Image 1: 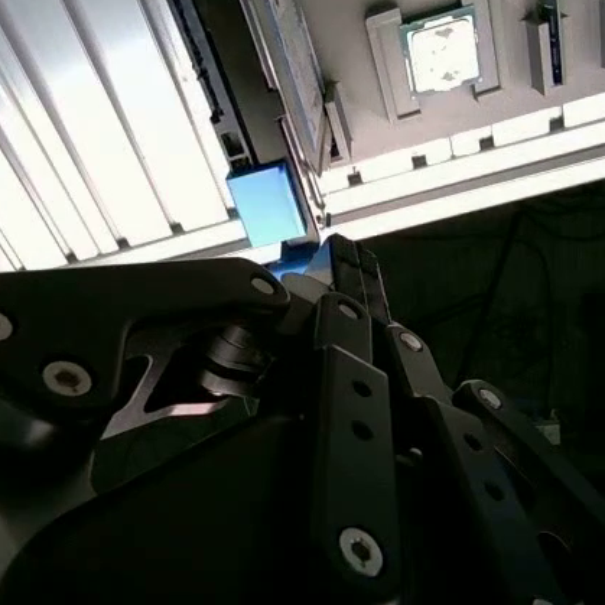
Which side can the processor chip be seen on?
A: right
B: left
A
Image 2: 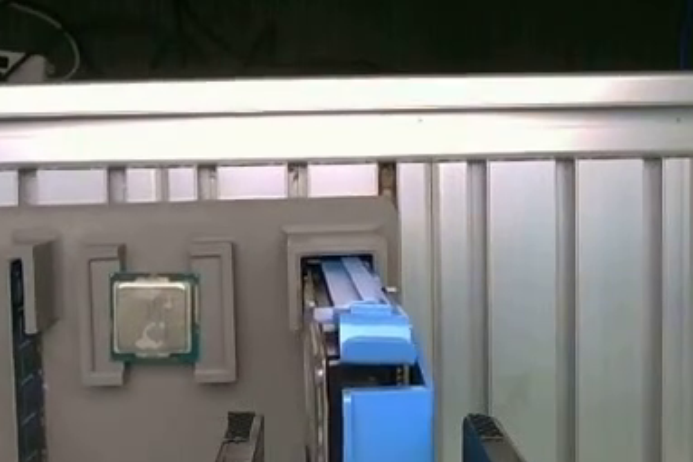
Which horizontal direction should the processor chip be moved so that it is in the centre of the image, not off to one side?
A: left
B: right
B
